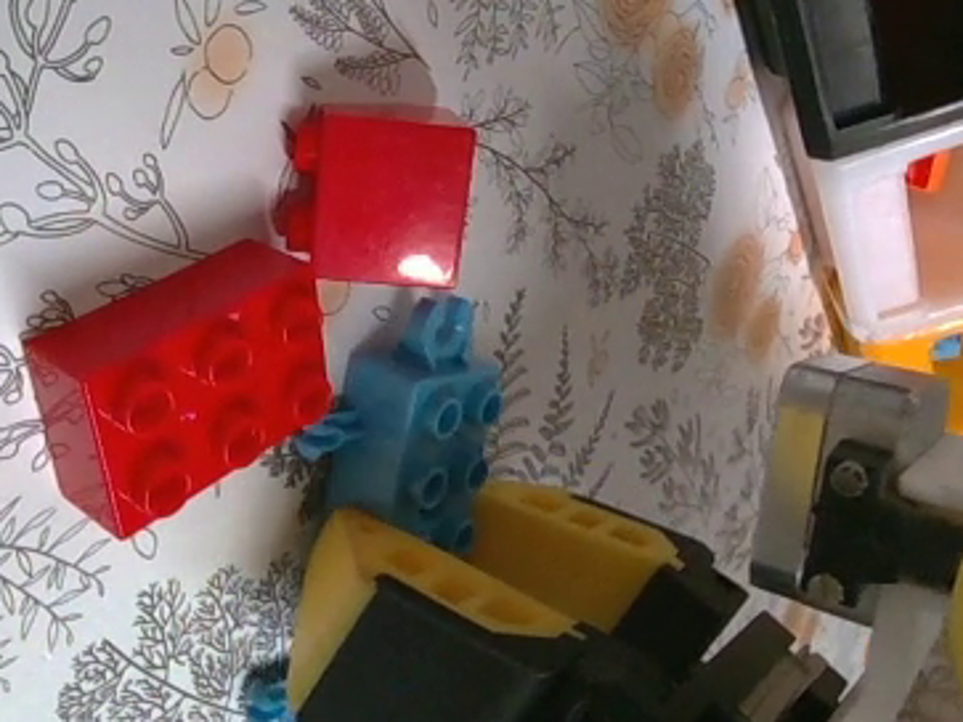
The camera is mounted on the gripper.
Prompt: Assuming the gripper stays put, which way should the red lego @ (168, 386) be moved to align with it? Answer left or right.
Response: Right.

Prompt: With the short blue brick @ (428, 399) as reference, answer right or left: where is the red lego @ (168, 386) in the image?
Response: Left.

